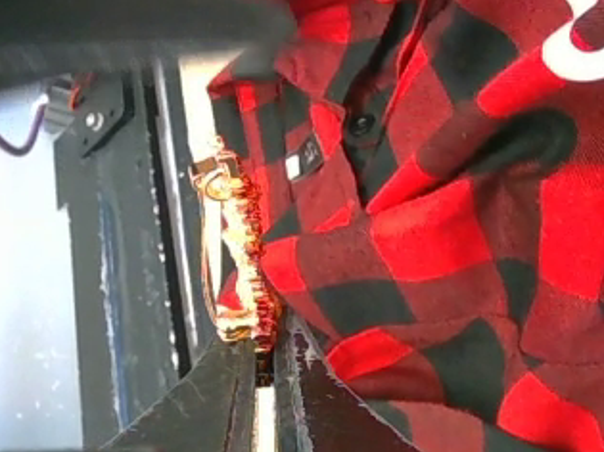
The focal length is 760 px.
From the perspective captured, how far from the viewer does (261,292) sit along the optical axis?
12.3cm

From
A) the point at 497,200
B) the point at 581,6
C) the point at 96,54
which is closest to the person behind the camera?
the point at 96,54

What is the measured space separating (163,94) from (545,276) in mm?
350

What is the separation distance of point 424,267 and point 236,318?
15.5cm

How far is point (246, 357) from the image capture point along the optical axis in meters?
0.115

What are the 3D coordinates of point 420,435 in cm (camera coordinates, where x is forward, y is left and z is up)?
(28.6, -4.5, -7.9)

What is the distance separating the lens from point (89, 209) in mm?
555

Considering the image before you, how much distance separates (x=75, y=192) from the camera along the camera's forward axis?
57.7 cm

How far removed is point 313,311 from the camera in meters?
0.306

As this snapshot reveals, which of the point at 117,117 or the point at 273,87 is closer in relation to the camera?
the point at 273,87

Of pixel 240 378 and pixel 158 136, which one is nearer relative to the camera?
pixel 240 378

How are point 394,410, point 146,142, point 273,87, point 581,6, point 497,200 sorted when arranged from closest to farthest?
1. point 581,6
2. point 497,200
3. point 394,410
4. point 273,87
5. point 146,142

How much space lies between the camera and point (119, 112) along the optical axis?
1.752 ft

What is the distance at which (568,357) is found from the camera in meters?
0.218

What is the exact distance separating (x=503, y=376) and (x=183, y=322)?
0.773 feet

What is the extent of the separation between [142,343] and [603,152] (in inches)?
12.99

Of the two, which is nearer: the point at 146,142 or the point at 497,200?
the point at 497,200

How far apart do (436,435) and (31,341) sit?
41.0cm

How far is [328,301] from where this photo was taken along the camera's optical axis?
30.0 cm

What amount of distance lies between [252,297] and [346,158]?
0.741 feet

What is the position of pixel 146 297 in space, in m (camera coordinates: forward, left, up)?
(0.478, 0.099, -0.046)

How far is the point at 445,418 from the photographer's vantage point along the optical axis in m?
0.269

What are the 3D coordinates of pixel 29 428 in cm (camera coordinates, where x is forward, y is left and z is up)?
(56.7, 20.9, -15.5)
